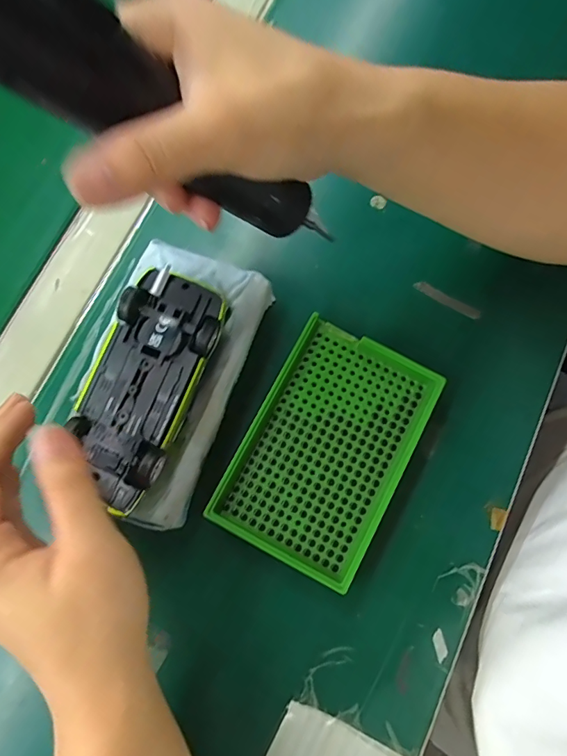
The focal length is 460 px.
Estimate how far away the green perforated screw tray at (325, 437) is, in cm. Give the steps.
Opposite edges: (382, 345), (270, 556)
Real size ~ 14.5 cm
Size in the image = sqrt((382 - 270)**2 + (556 - 345)**2) = 239 px
Depth = focal length * real size / size in the image = 460 * 14.5 / 239 = 27.9 cm
